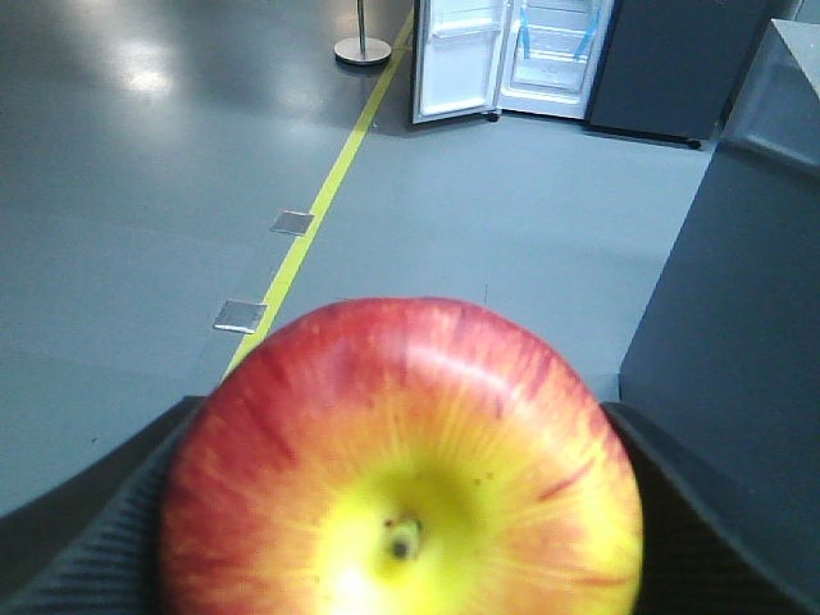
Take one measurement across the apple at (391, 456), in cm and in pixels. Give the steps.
Physical size ≈ 6.7 cm
Edges: (174, 456), (627, 456)
Size in the image = 627 - 174 = 453 px
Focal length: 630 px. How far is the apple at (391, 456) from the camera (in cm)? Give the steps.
Depth = focal length × physical size / size in the image = 630 × 6.7 / 453 = 9.3 cm
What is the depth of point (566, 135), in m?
2.56
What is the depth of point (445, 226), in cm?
209.8
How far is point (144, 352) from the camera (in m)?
1.65
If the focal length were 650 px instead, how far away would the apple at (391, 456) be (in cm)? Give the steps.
Depth = focal length × physical size / size in the image = 650 × 6.7 / 453 = 9.6 cm
